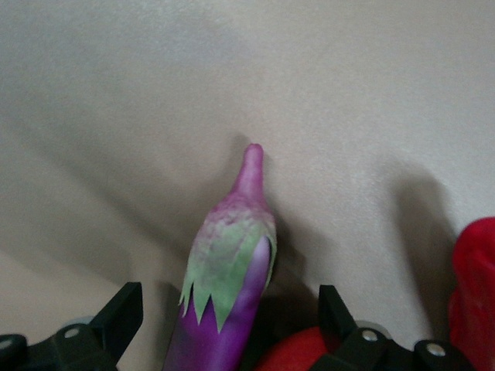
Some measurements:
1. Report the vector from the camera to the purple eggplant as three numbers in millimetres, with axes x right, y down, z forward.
(-6, 22, 114)
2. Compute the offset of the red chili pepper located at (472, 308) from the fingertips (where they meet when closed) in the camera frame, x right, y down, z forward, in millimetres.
(104, -12, -39)
